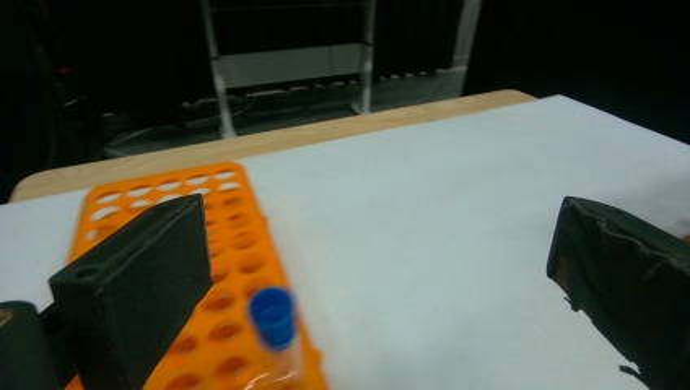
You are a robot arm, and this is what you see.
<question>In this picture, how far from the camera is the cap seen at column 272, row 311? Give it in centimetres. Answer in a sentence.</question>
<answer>Relative to the camera, the cap seen at column 272, row 311 sits at a depth of 12.0cm.</answer>
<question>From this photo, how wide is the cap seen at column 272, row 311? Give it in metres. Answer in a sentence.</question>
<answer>The width of the cap seen at column 272, row 311 is 0.014m.</answer>
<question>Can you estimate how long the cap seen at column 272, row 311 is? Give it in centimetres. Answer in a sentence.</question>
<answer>The object referred to as the cap seen at column 272, row 311 is roughly 2.1cm long.</answer>
